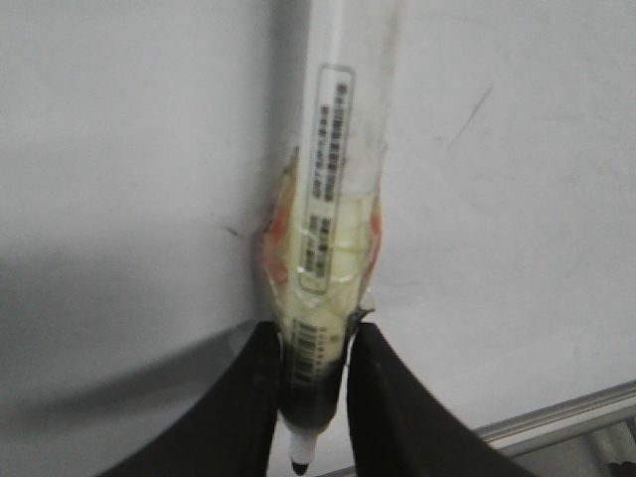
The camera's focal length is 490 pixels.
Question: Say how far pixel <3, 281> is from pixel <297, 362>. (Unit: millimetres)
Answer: 63 millimetres

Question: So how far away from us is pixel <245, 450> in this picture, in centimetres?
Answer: 7.8 centimetres

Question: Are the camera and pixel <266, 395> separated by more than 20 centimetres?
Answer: nope

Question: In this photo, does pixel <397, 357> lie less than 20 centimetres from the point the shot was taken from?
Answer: yep

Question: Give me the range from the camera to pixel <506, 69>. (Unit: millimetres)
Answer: 116 millimetres

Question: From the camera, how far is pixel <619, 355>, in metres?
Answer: 0.196 metres

